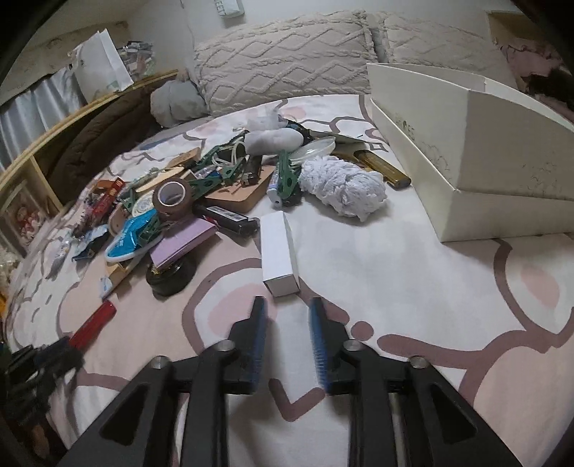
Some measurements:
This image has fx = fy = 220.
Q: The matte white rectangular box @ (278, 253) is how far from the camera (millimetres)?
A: approximately 142 millimetres
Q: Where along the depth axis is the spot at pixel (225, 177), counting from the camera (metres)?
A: approximately 0.232 metres
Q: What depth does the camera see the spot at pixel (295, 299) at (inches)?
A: approximately 5.4 inches
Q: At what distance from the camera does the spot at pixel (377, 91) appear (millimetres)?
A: approximately 256 millimetres
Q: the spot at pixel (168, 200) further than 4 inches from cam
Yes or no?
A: yes
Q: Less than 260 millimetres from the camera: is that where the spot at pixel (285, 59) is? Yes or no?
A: no
